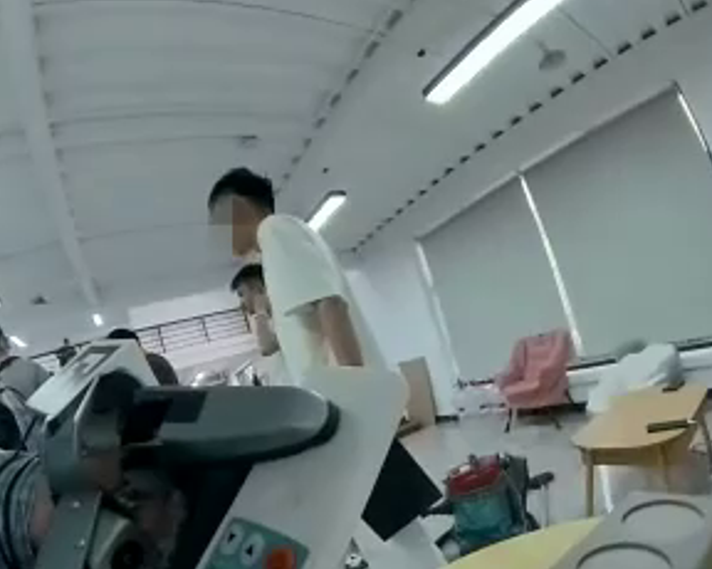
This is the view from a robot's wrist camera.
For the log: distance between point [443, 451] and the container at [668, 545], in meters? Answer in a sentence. The distance of point [443, 451] from the container at [668, 545] is about 3.67m.
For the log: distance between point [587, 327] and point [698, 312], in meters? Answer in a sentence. The distance of point [587, 327] from point [698, 312] is about 1.08m.
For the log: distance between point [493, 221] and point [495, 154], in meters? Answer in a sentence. The distance of point [493, 221] from point [495, 154] is about 0.73m.
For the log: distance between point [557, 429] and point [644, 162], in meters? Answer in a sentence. The distance of point [557, 429] from point [644, 162] is about 2.51m.
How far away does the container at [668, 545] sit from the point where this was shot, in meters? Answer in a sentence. Relative to the camera, the container at [668, 545] sits at a depth of 0.21m.
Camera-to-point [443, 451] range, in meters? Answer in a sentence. Point [443, 451] is at a depth of 3.51m.
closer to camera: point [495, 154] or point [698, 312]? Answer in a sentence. Between point [495, 154] and point [698, 312], the one that comes first in depth is point [698, 312].
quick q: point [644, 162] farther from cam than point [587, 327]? nope
